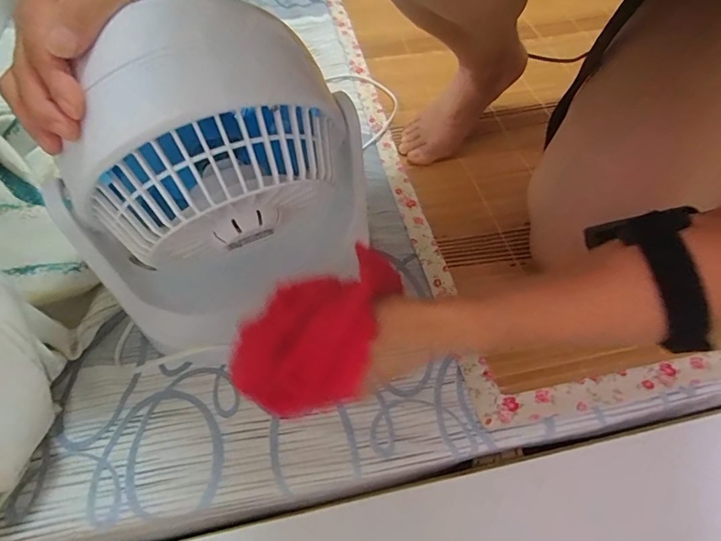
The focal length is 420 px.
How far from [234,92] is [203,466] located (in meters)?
0.29

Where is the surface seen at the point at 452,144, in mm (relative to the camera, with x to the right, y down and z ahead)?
(128, -175, 581)

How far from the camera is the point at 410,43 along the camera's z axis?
0.75m

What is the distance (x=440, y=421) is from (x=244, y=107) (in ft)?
0.96

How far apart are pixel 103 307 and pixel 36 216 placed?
0.10 m

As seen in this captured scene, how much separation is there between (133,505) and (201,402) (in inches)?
3.58

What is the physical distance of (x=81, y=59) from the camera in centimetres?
23.7

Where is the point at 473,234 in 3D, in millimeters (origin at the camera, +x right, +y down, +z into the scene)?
(136, -43, 502)

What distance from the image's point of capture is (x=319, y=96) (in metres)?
0.30

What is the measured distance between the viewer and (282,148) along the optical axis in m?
0.27

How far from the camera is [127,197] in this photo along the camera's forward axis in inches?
10.18

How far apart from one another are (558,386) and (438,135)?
0.36 m

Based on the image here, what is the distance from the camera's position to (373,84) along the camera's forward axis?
68.0cm

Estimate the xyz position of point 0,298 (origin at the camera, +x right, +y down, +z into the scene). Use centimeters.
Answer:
(-24.4, 1.9, 28.3)

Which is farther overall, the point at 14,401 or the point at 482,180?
the point at 482,180

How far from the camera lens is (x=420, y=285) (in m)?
0.46

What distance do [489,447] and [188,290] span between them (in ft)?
1.02

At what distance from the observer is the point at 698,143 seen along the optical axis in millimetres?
342

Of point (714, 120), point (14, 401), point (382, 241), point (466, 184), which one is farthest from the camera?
point (466, 184)

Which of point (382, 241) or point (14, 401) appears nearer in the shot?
point (14, 401)

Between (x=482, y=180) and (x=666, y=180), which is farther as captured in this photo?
(x=482, y=180)

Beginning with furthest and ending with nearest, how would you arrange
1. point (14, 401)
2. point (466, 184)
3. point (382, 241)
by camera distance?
1. point (466, 184)
2. point (382, 241)
3. point (14, 401)

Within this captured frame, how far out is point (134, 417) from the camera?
1.228 ft
